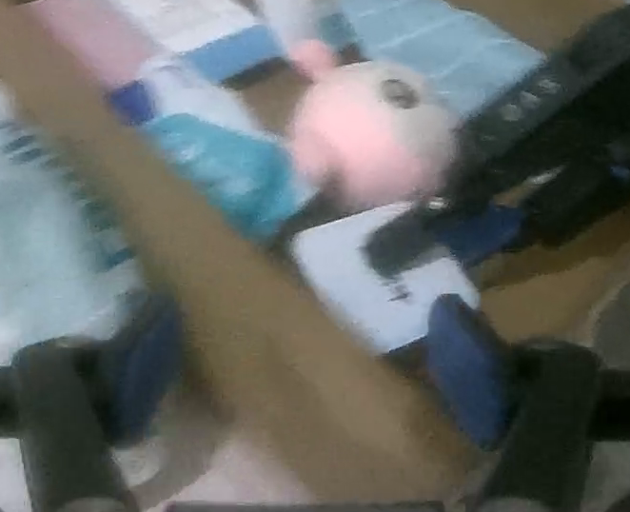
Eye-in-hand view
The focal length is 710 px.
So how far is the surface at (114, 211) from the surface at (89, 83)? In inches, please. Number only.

1.9

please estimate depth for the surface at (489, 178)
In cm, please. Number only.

22.9

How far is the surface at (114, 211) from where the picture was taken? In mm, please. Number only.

252

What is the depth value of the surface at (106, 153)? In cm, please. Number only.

23.9

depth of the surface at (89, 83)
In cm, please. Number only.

24.4

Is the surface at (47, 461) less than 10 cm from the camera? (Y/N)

Y

